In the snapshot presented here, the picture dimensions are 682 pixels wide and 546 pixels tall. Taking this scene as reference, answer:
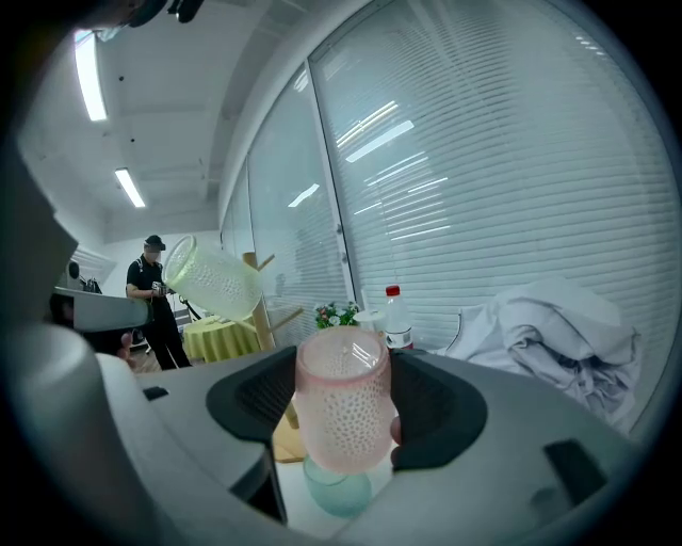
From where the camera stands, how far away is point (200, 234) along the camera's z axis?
10.392 ft

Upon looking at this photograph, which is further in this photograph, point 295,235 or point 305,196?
point 295,235

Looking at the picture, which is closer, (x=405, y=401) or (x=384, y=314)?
(x=405, y=401)

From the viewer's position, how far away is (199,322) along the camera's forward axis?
4.513 ft

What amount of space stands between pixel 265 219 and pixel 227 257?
1076 millimetres

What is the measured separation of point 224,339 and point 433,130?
1857 millimetres

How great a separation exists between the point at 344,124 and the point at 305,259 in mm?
615

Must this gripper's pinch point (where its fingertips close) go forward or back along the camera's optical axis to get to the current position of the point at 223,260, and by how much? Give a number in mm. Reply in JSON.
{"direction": "forward", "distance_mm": 38}

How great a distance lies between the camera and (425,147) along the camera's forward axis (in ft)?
1.116

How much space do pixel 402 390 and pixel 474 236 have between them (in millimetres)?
390

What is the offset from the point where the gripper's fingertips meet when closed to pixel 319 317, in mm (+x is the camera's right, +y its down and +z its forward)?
(-71, 111, 417)

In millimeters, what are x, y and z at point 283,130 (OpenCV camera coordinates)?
(-365, -863, 792)

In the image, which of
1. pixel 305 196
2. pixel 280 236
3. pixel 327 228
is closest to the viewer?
pixel 327 228

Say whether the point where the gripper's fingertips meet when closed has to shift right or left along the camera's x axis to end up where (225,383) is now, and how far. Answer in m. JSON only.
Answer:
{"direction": "left", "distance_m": 0.037}

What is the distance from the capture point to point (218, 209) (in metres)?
3.110

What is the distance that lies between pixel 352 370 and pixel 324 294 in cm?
63.8

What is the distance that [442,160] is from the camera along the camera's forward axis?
321mm

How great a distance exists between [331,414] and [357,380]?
0.029m

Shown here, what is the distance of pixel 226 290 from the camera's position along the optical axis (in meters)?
0.145

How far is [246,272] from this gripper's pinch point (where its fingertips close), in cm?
13.5

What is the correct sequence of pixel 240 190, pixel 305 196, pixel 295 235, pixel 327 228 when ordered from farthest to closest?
pixel 240 190 → pixel 295 235 → pixel 305 196 → pixel 327 228

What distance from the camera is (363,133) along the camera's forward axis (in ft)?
1.491

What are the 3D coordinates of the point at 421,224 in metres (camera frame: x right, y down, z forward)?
(0.211, -0.117, 0.396)

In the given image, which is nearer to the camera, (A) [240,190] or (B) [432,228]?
(B) [432,228]

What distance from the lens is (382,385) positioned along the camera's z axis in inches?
3.07

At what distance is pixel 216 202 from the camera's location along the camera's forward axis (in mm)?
3414

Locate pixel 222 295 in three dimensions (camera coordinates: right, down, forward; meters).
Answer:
(-0.124, 0.028, 0.142)
